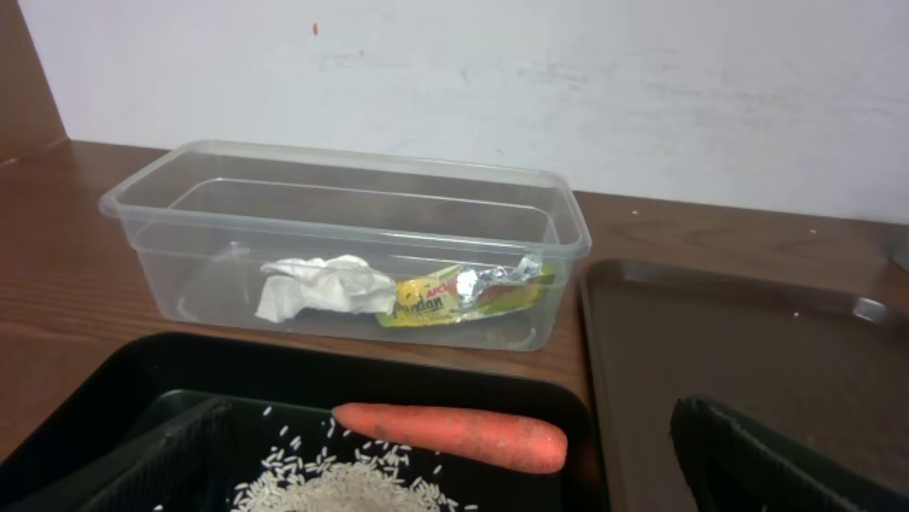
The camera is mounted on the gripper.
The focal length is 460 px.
Q1. From the camera, how far is the crumpled white paper (inches)?
A1. 12.5 inches, roughly.

Q2. From the camera, how far is the wrapper (inches)?
A2. 12.3 inches, roughly.

Q3. From the camera, how far is the carrot (inches)?
A3. 10.2 inches, roughly.

Q4. What does the carrot measure lengthwise (inches)?
A4. Roughly 5.5 inches.

Q5. Please check if the carrot's width goes beyond 0.56 inches. Return a boolean.
A5. true

